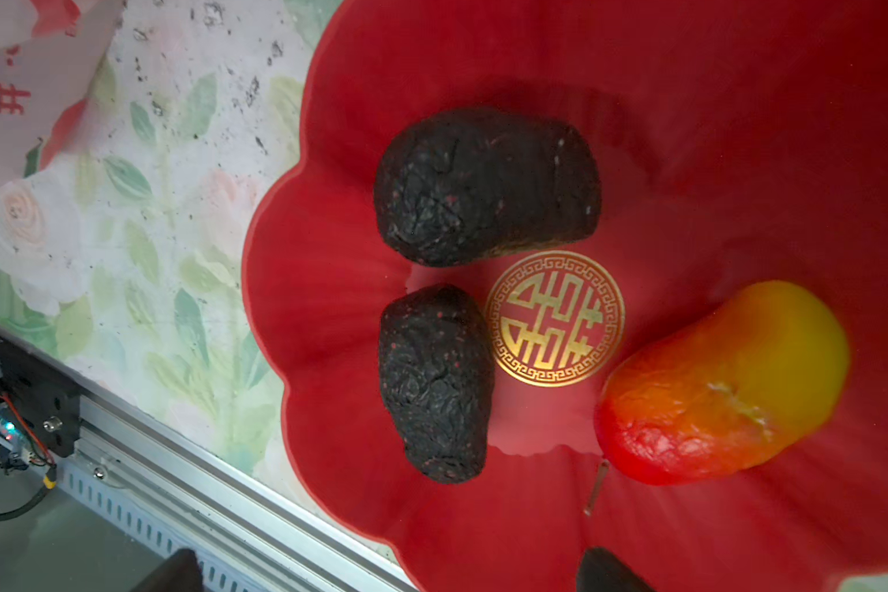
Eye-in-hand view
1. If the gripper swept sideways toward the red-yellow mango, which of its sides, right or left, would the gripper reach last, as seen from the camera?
right
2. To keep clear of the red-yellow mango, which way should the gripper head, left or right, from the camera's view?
left
